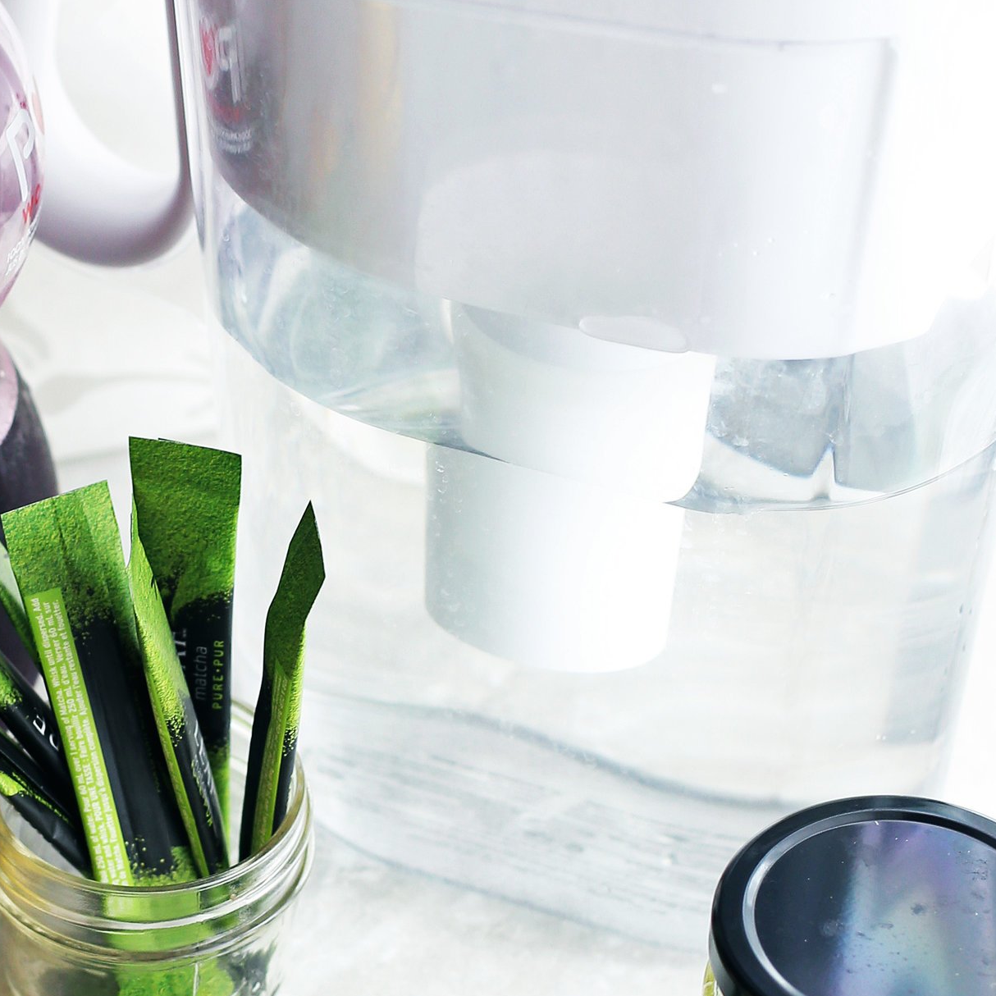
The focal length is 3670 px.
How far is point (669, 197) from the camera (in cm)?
75.2
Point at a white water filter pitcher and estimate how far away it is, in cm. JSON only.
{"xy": [594, 175], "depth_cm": 75.4}
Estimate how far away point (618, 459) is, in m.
0.81
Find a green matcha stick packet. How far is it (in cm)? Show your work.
Pixel: (98, 683)
Opposite edges: (51, 495), (145, 882)
Size in pixels = √((145 - 51)² + (882 - 495)²) = 398 px
Real size ≈ 9.1 cm
Depth = focal length × real size / size in pixels = 3670 × 9.1 / 398 = 83.9 cm
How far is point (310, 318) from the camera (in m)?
0.88
